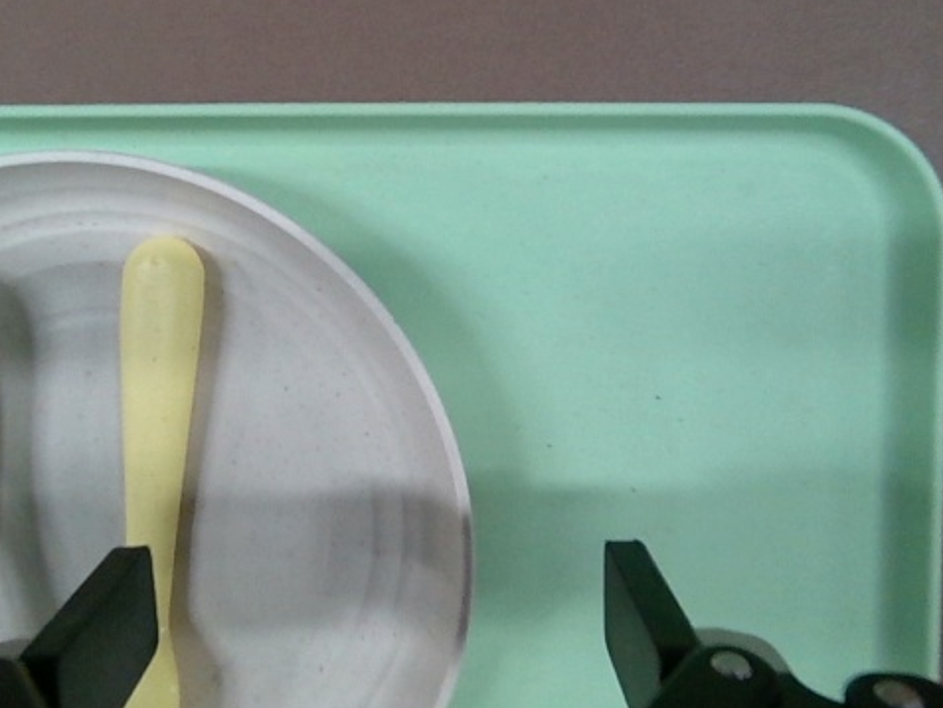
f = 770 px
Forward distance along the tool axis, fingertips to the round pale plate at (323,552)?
Roughly 1.7 in.
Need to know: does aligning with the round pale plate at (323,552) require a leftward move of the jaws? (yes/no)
yes
